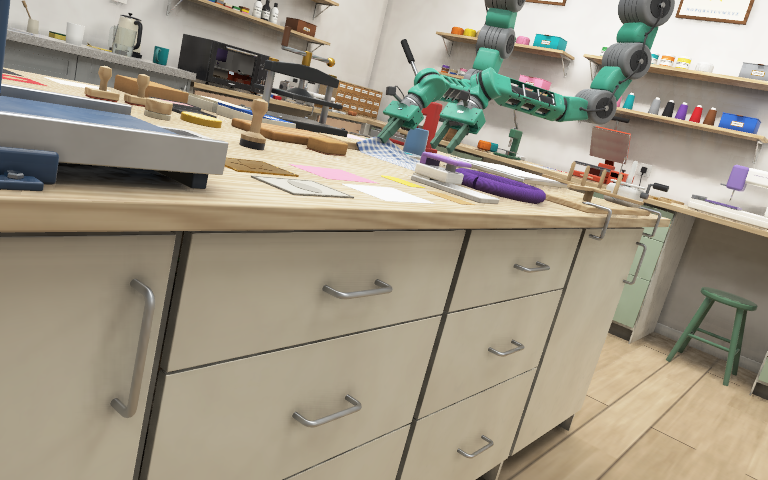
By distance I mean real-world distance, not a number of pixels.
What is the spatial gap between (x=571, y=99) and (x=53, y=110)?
4.739 ft

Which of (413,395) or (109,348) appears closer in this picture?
(109,348)

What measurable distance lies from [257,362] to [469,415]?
0.778m

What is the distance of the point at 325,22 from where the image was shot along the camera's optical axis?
16.124ft

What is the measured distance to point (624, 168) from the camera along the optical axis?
415.8 centimetres

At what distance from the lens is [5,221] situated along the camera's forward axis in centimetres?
47.6

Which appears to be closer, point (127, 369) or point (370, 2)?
point (127, 369)

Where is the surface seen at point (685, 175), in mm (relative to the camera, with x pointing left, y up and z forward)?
(-1960, 419, 3924)

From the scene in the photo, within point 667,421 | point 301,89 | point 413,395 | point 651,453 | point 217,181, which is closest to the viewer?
point 217,181

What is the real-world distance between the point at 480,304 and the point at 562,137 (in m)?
3.435

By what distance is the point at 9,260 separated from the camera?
529mm

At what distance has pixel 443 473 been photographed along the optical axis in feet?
4.737

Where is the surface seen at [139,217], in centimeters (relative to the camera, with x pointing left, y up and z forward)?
(22.8, 2.1, 56.4)

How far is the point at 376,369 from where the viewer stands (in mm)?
1058

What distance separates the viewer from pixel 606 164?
4047 mm

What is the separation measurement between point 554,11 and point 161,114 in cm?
390.3

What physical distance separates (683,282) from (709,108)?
1.123 meters

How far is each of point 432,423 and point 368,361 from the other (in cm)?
36.0

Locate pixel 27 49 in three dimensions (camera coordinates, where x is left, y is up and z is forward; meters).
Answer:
(1.675, 0.895, 2.836)

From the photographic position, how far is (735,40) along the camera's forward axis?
3736 mm

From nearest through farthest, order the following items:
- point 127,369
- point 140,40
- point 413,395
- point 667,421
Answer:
point 127,369, point 413,395, point 667,421, point 140,40

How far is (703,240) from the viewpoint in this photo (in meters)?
3.867

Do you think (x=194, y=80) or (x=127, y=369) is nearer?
(x=127, y=369)
